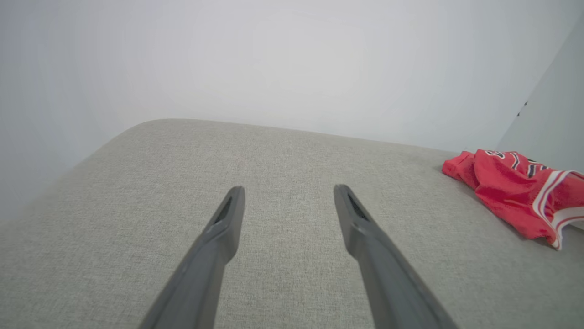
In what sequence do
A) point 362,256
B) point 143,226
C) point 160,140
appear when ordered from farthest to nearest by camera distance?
point 160,140, point 143,226, point 362,256

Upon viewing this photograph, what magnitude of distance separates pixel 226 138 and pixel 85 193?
21.9 cm

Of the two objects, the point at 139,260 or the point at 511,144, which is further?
the point at 511,144

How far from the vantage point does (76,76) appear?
560 mm

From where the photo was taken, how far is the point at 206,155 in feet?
1.184

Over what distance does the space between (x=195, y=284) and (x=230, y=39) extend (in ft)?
1.908

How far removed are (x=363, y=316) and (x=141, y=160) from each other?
13.98 inches

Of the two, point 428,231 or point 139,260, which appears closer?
point 139,260

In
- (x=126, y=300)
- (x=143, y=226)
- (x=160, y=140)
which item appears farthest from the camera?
(x=160, y=140)

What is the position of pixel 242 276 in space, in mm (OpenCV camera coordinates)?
(-44, 110, 207)

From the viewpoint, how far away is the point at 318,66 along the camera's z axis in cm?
57.5

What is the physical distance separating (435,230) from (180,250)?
294 mm

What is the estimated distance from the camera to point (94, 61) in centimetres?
54.4

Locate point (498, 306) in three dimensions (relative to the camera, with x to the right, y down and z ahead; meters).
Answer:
(0.206, 0.147, 0.208)

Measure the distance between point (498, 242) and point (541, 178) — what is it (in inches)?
5.13

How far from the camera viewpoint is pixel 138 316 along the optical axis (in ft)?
0.569

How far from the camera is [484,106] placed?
0.651 m

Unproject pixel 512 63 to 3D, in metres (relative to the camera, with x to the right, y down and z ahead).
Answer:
(0.616, -0.263, 0.592)

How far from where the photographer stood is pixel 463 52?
0.572 meters

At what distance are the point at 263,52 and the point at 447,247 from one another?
1.747 ft

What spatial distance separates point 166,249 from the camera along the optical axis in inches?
8.61

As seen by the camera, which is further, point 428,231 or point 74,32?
point 74,32

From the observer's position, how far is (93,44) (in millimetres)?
523
